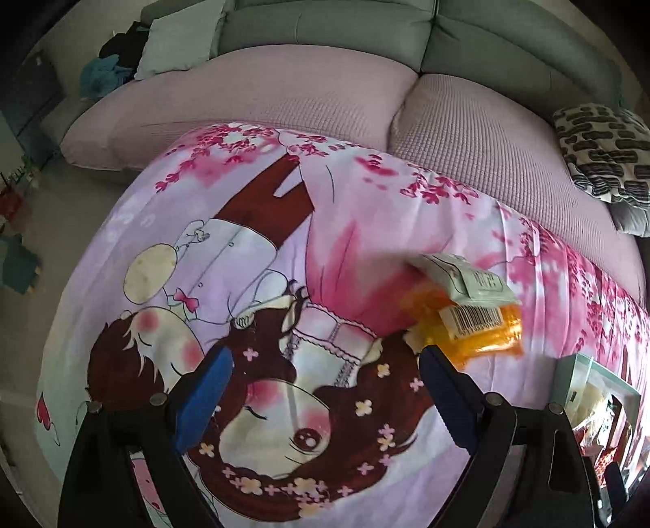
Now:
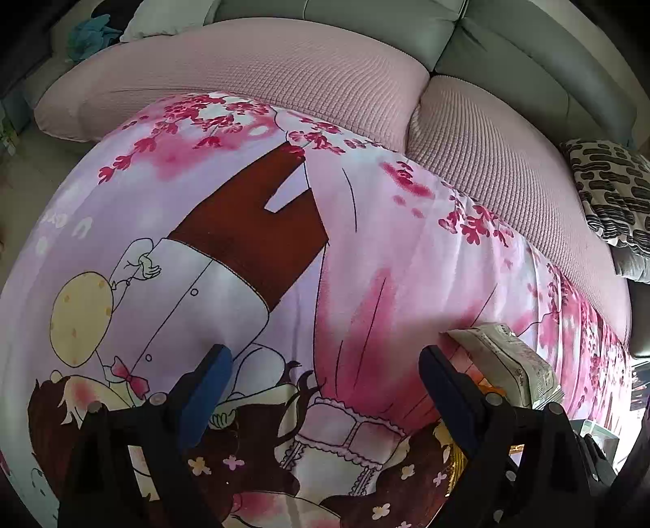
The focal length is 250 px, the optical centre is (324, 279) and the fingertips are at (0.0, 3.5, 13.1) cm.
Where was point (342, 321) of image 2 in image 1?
[323, 254]
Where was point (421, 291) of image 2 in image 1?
[384, 235]
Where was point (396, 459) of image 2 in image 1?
[371, 356]
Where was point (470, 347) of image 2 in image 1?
[419, 264]
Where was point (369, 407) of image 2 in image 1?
[346, 312]
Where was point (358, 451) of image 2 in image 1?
[340, 346]
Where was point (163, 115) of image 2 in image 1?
[196, 143]
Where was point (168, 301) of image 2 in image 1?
[214, 252]
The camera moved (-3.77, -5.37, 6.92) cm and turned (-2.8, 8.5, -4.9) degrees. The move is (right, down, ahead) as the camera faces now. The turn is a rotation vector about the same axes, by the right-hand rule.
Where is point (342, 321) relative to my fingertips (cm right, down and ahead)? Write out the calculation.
Match in image 1: (323, 254)
Lens distortion: small
With the camera's turn undone = (323, 254) rotated by (2.8, -8.5, 4.9) degrees = (288, 240)
Parallax in y = 240 - 321 = -81 px
Pixels from centre = 240 - 279 = -39 px
Depth = (focal length × move down - pixels from centre × move ahead) / parallax = (250 × (-5.37) - (-39) × 6.92) / (-81) = (-1342.5 - (-269.88)) / (-81) = -1072.62 / (-81) = 13.2 cm
Right of the camera = (x - centre x) × depth / focal length = (342 - 324) × 13.2 / 250 = 1.0 cm
Down from the camera = (y - centre y) × depth / focal length = (321 - 279) × 13.2 / 250 = 2.2 cm
Offset = (right, down, depth) - fingertips = (1.0, 2.2, 13.2) - (0.0, 3.5, 13.1) = (1.0, -1.3, 0.1) cm
Between the fingers? maybe
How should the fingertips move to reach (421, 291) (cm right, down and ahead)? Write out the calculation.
Match in image 1: (384, 235)
Lens distortion: small
With the camera's turn undone = (384, 235) rotated by (2.8, -8.5, 4.9) degrees = (350, 227)
Parallax in x = 350 - 421 = -71 px
Pixels from centre = 350 - 324 = 26 px
Depth = (focal length × move right - pixels from centre × move ahead) / parallax = (250 × (-3.77) - 26 × 6.92) / (-71) = (-942.5 - 179.92) / (-71) = -1122.42 / (-71) = 15.8 cm
Right of the camera ≈ 6.5 cm
Down from the camera ≈ 0.8 cm
Offset = (right, down, depth) - fingertips = (6.5, 0.8, 15.8) - (0.0, 3.5, 13.1) = (6.5, -2.7, 2.7) cm
Between the fingers? no
